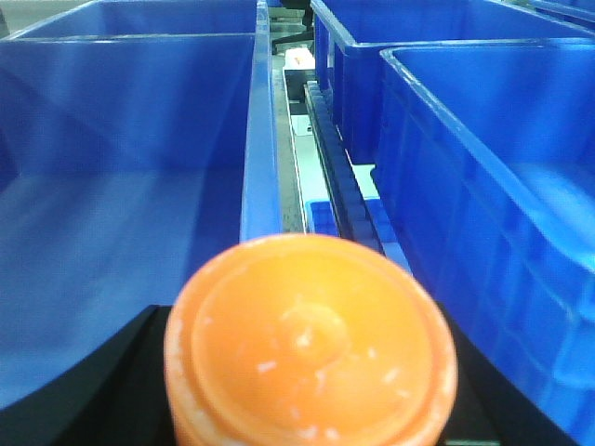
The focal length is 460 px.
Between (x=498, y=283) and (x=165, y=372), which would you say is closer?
(x=165, y=372)

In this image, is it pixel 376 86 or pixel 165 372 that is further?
pixel 376 86

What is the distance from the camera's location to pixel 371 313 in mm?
83

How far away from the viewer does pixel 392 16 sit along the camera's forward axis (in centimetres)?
91.1

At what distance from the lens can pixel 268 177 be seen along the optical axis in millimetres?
264

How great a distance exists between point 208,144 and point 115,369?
1.733 ft

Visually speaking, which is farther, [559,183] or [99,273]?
[559,183]

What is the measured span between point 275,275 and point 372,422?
2.9 centimetres

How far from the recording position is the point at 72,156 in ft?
1.962

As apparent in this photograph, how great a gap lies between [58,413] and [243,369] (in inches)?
1.10

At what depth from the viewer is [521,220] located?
0.240m

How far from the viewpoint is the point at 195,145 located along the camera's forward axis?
1.959 ft

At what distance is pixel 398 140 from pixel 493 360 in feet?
0.829

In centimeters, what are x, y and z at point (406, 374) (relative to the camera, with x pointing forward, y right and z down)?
(7.5, 2.0, 2.8)

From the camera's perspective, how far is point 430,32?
0.922 m

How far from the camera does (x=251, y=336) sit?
0.078 meters

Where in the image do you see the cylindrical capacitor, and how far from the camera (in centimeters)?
[311,338], 7.7 centimeters

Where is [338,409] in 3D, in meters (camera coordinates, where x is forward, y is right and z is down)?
(0.070, 0.008, 0.031)
